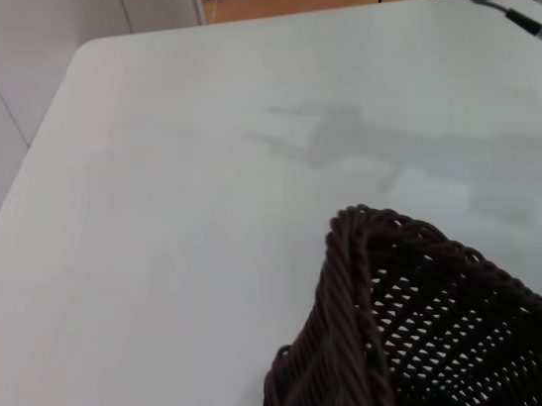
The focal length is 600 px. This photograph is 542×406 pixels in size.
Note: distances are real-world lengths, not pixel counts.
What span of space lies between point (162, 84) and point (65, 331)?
1.240 feet

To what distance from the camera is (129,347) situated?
1.645 ft

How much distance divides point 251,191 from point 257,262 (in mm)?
96

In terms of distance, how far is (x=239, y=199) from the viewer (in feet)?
2.00

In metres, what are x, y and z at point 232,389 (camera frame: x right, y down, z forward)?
(-0.029, 0.142, 0.460)

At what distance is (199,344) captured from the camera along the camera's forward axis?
1.620 ft

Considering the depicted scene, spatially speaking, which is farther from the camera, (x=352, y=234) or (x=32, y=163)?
(x=32, y=163)

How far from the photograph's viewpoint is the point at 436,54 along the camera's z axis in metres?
0.74

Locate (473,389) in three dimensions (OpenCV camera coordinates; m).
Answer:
(0.135, 0.125, 0.413)

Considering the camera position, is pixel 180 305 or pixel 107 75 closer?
pixel 180 305

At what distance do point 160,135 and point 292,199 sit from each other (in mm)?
204

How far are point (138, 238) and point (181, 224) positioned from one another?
45 millimetres

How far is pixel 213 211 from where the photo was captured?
1.978ft

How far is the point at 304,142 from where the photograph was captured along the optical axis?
65.9cm

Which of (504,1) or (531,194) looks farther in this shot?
(504,1)

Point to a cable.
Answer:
[523, 22]

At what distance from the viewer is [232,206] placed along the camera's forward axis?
0.60m

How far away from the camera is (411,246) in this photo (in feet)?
1.17
